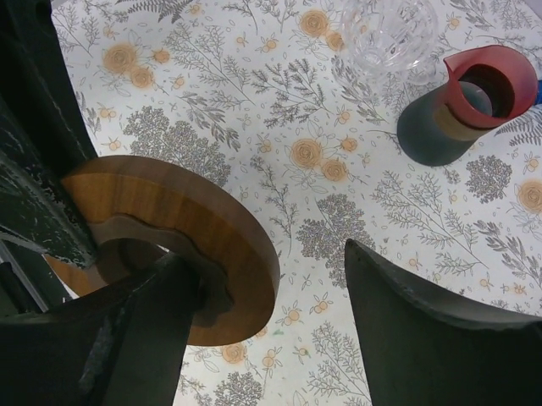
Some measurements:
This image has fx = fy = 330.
Input: In this picture, how far from the camera is the spot at (160,41)? Round it.
Output: 44 centimeters
Input: Tell me the distance between the camera and the spot at (15,248). Round it.
Output: 41 centimeters
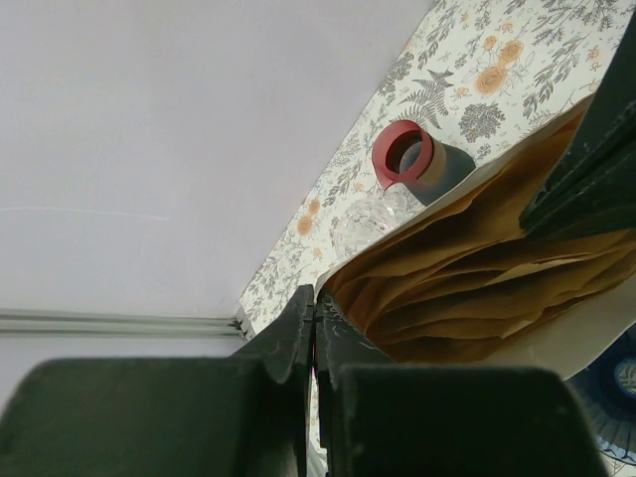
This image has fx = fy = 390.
Input: In this picture, how far from the camera is the spot at (237,62)? Round it.
Output: 53 centimeters
Input: Tell me the distance between the camera and the spot at (393,77). Round it.
Output: 65 centimeters
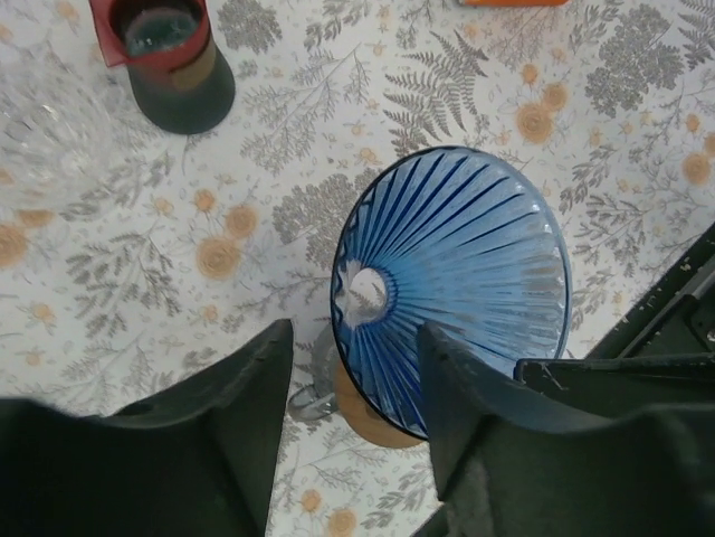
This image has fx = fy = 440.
Input: In this picture, how far from the camera is the spot at (677,73)? Round it.
Output: 52 centimeters
Input: Tell me the distance between the camera and the spot at (106,263). Round it.
Output: 39 centimeters
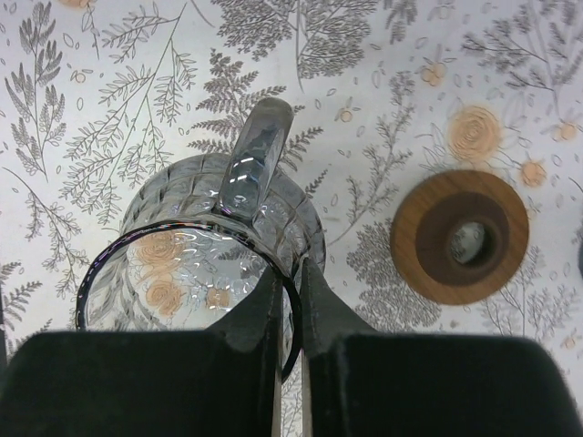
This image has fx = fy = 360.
Input: In this picture, how far from the camera is the spot at (243,50)? Round it.
Output: 24 centimeters
Input: Tell me the distance between the camera and the spot at (284,169). Round it.
Output: 25 centimeters
